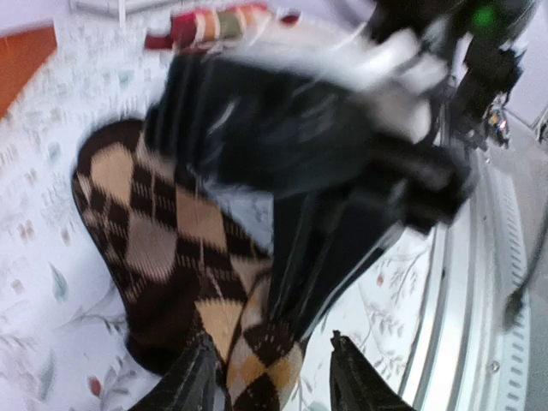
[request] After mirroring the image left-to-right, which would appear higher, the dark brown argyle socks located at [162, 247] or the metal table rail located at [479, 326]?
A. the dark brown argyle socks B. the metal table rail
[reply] A
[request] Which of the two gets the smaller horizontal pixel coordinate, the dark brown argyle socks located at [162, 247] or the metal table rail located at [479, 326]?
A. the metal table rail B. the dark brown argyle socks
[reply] B
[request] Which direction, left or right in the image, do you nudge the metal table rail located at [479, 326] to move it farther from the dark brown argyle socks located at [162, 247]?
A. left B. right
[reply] B
